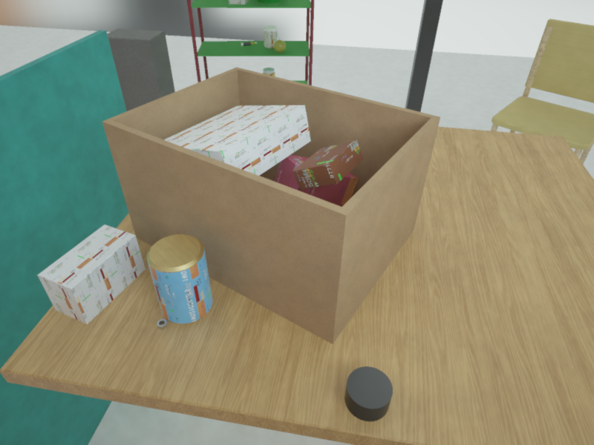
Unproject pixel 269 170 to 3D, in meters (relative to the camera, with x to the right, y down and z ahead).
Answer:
(-0.059, -0.109, 0.888)

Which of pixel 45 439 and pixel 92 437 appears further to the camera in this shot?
pixel 92 437

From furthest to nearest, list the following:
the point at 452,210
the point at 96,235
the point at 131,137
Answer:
1. the point at 452,210
2. the point at 96,235
3. the point at 131,137

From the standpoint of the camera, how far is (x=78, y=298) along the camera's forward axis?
564 mm

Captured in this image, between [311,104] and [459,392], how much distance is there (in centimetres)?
50.5

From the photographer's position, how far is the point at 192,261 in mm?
539

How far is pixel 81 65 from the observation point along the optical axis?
1.045 metres

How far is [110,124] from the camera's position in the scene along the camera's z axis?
60.2 cm

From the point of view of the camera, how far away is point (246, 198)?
1.685 feet

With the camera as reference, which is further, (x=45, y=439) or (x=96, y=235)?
(x=45, y=439)

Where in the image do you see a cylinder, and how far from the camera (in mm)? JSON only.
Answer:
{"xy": [368, 394], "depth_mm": 484}

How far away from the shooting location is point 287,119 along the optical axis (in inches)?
26.43

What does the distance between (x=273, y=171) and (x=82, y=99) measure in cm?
56.4

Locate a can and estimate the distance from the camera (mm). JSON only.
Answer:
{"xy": [180, 278], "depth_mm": 538}

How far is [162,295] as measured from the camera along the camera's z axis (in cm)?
56.1

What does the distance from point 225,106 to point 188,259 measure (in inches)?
14.81

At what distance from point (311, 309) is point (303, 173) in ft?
0.645

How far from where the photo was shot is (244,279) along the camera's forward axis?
0.613 metres

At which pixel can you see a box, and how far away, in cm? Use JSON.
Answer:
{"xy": [328, 165], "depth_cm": 58.0}

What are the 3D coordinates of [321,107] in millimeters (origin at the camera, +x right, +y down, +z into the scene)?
(43, -200, 733)
